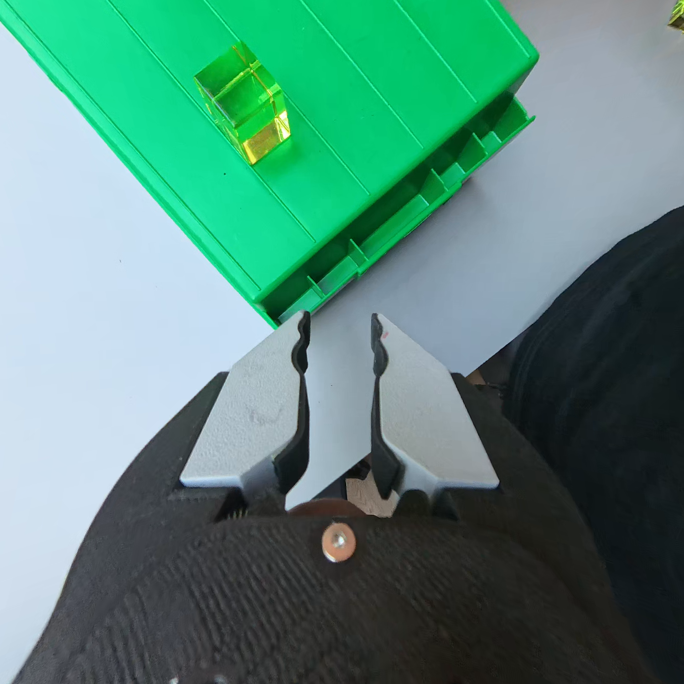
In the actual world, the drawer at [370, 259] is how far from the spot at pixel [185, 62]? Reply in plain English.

Approximately 12.3 cm.

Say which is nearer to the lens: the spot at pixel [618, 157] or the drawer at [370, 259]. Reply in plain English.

It looks like the drawer at [370, 259] is nearer.

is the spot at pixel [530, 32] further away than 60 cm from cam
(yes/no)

No

